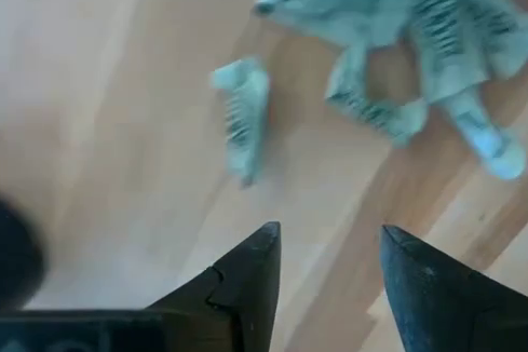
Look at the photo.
end effector aim correction toward the pale green packet at <240, 78> (inches; use signs: + is right and down): (-1.5, -1.8)
fingers to the pale green packet at <240, 78> forward along the gripper's axis (inches): 2.5
